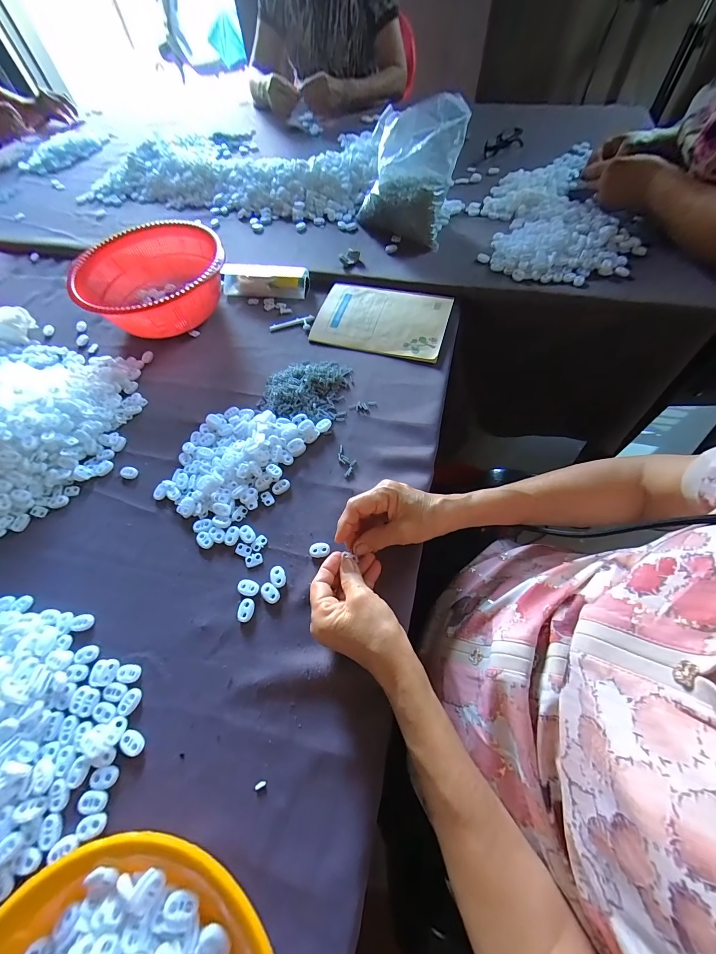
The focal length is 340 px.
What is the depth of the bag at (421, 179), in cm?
58.5
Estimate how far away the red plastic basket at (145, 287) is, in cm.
56.5
